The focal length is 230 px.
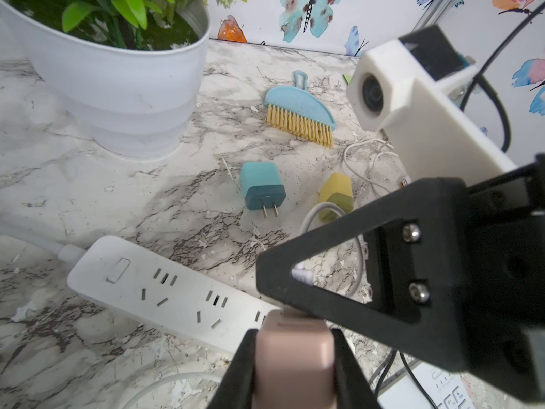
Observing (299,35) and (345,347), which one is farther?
(299,35)

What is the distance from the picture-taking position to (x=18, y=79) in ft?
0.80

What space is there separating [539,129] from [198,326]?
0.76m

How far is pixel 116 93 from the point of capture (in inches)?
6.49

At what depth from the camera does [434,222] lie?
2.65 inches

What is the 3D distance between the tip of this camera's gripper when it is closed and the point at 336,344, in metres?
0.02

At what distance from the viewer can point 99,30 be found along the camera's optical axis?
0.17m

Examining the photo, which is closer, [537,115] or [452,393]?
[452,393]

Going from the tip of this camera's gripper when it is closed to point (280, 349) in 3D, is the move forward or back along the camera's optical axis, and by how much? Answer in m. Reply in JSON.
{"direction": "back", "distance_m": 0.023}

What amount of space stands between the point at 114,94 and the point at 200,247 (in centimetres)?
12.9

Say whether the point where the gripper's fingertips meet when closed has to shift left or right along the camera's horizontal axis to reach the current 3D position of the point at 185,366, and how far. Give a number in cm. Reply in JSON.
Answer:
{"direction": "left", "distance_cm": 7.3}

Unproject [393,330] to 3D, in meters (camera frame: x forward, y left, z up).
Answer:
(0.073, -0.041, -0.039)

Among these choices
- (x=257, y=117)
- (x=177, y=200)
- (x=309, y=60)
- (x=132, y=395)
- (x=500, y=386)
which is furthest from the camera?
(x=309, y=60)

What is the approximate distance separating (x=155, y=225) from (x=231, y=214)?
0.232ft

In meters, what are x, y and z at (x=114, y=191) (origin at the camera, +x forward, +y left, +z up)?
(0.222, 0.144, 0.011)

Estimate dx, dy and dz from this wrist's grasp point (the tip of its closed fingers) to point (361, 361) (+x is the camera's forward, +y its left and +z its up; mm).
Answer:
(125, -82, -94)

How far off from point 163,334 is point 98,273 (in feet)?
0.21

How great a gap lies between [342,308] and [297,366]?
0.02 m

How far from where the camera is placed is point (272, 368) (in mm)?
70

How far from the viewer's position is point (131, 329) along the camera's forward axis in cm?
17.9

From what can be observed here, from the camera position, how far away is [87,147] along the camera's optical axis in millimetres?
233

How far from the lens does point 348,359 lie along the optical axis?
0.236 feet

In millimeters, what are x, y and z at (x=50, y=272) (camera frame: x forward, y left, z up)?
(180, 162, -47)

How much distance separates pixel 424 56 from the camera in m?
0.10

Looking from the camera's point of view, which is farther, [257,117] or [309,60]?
[309,60]

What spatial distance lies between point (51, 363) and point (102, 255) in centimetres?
6.8

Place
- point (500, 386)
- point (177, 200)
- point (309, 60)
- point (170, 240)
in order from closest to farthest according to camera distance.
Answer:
point (500, 386), point (170, 240), point (177, 200), point (309, 60)
